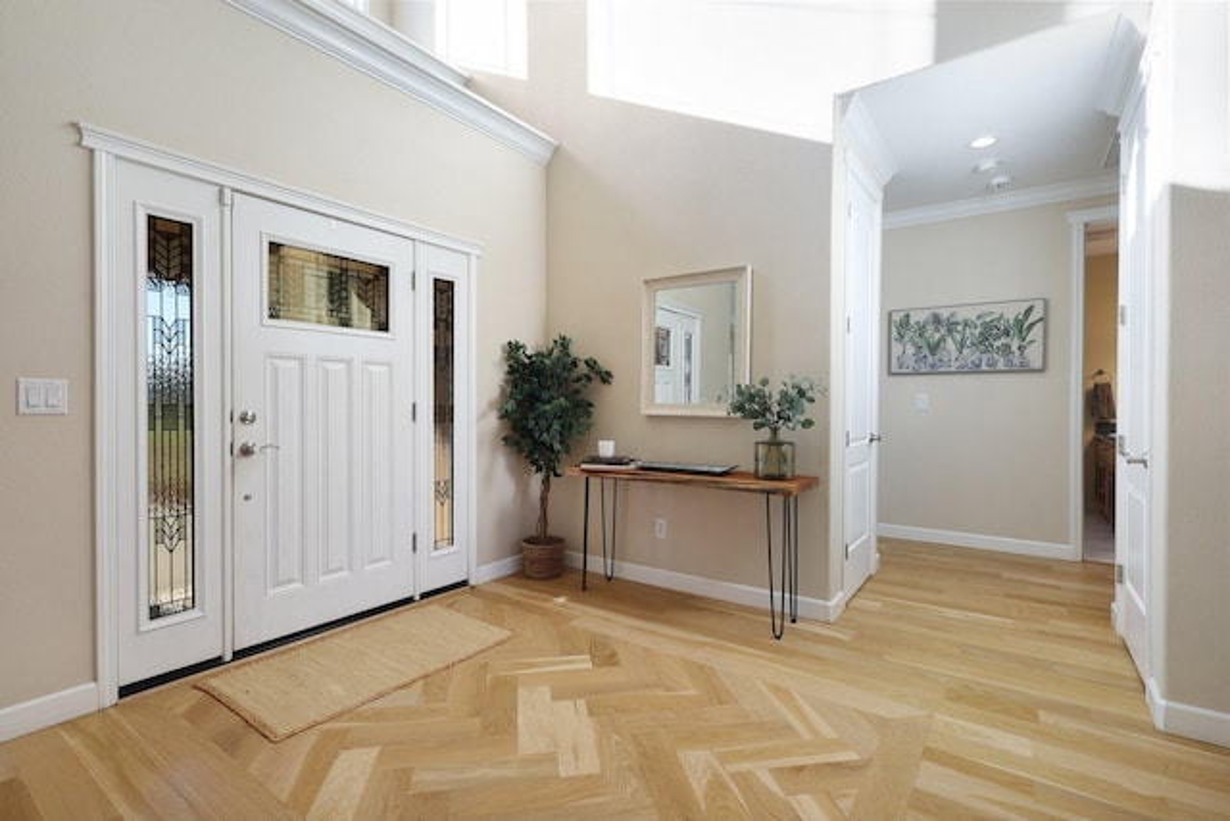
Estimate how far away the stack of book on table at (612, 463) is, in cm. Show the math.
Edges: (580, 463), (638, 462)
Actual size ≈ 33.2 cm
Size in pixels = √((638 - 580)² + (463 - 462)²) = 58 px
Focal length ≈ 600 px
Distance from the camera = focal length · actual size / size in pixels = 600 · 33.2 / 58 = 343.4 cm
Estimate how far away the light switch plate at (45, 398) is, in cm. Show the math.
Edges: (16, 396), (68, 396)
Actual size ≈ 17.4 cm
Size in pixels = 68 - 16 = 52 px
Distance from the camera = focal length · actual size / size in pixels = 600 · 17.4 / 52 = 200.8 cm
